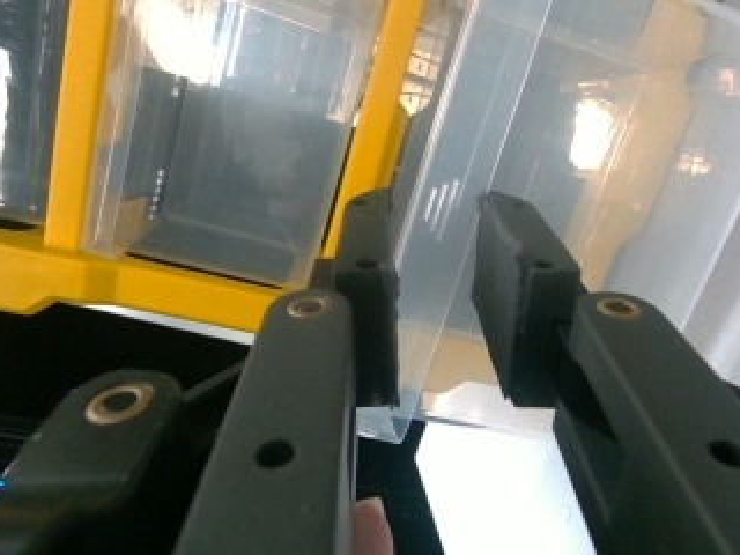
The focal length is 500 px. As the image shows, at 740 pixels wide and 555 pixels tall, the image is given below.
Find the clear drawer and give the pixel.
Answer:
(630, 149)

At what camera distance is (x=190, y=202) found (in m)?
0.19

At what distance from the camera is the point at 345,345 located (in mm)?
73

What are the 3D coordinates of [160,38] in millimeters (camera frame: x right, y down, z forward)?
(-70, -80, 172)

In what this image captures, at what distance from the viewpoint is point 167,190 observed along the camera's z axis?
189mm

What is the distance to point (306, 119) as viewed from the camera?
0.18m

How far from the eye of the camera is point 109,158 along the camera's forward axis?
0.17 metres

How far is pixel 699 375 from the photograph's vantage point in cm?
6.4

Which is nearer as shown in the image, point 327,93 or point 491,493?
point 327,93

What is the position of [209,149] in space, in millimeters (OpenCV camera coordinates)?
(-58, -47, 186)

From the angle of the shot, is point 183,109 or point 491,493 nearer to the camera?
point 183,109

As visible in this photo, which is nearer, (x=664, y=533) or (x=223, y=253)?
(x=664, y=533)

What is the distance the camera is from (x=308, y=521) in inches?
1.86

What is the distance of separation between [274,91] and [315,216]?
47 millimetres

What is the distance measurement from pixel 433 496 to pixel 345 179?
243 millimetres

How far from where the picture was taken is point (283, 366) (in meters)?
0.07

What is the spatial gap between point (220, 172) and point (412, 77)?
0.08 meters
